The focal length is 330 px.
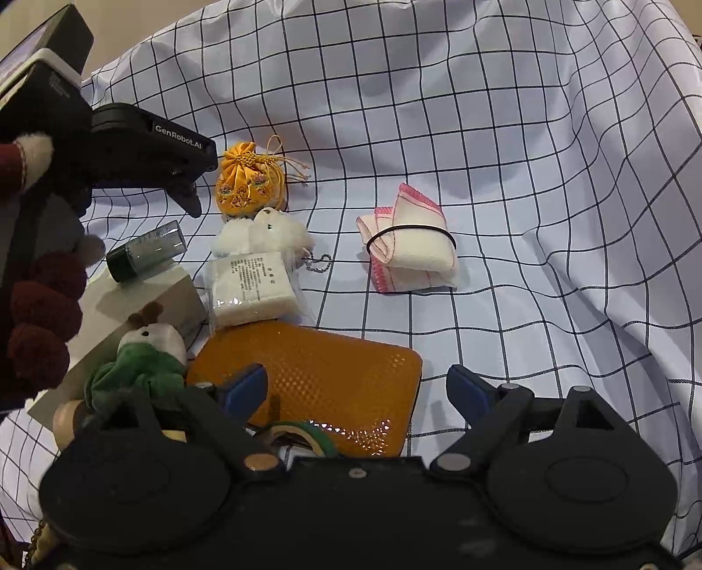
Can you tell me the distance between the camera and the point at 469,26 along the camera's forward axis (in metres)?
0.236

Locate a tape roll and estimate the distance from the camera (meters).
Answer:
(302, 434), 0.148 meters

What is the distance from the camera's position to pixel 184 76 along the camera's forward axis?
0.279 metres

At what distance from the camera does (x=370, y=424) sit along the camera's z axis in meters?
0.168

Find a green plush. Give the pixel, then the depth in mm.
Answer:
[140, 364], 163 mm

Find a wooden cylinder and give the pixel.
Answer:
(66, 420)

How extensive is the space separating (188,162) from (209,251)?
0.605 feet

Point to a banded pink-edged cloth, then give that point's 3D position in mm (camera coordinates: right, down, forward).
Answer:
(408, 250), at (35, -29, 235)

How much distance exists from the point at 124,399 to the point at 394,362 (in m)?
0.152

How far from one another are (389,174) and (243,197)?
0.158 meters

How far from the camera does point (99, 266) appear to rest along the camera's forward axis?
31.7 centimetres

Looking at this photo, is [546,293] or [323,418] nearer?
[323,418]

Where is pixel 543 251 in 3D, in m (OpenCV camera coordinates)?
(0.166, -0.035, 0.265)

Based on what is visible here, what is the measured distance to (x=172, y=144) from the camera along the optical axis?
134mm

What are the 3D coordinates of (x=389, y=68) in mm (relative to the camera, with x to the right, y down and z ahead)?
(30, -229, 282)

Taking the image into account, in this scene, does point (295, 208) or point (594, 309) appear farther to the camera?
point (295, 208)

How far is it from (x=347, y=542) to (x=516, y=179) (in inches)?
13.58

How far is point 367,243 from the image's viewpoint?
0.839 ft

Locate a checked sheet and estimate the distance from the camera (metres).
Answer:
(526, 153), 0.290 metres

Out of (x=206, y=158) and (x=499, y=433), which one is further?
(x=206, y=158)

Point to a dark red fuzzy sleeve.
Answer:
(44, 316)

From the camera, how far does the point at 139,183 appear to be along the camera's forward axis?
0.482 feet

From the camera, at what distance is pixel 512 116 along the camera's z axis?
0.896 feet
